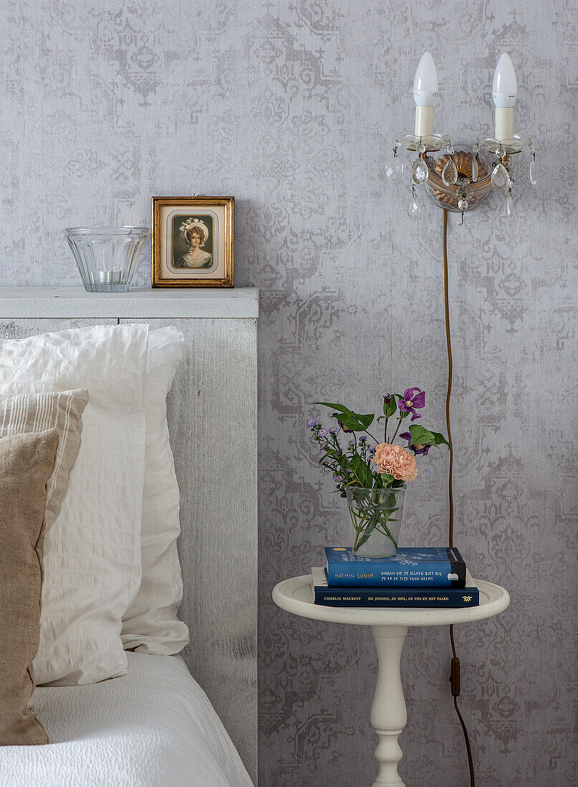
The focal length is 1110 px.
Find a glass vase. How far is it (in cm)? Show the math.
Pixel: (107, 256)
Opposite edges: (72, 253), (139, 257)
Span in pixels = √((139 - 72)² + (257 - 253)²) = 67 px
Physical span ≈ 9.5 cm
Depth = focal length × physical span / span in pixels = 1110 × 9.5 / 67 = 157.4 cm
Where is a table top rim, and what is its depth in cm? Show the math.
Pixel: (388, 614)
Opposite edges: (275, 602), (504, 609)
Span in pixels = √((504 - 275)² + (609 - 602)²) = 229 px
Physical span ≈ 29.8 cm
Depth = focal length × physical span / span in pixels = 1110 × 29.8 / 229 = 144.4 cm
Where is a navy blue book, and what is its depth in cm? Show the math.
Pixel: (391, 595)
Opposite edges: (313, 590), (478, 598)
Span in pixels = √((478 - 313)² + (598 - 590)²) = 165 px
Physical span ≈ 21.7 cm
Depth = focal length × physical span / span in pixels = 1110 × 21.7 / 165 = 146.0 cm
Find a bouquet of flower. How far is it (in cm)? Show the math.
Pixel: (374, 463)
Opposite edges: (367, 556), (384, 396)
Span in pixels = √((384 - 367)² + (556 - 396)²) = 161 px
Physical span ≈ 21.7 cm
Depth = focal length × physical span / span in pixels = 1110 × 21.7 / 161 = 149.6 cm
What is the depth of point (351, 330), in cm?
174.7
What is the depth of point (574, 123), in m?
1.730
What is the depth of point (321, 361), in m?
1.748
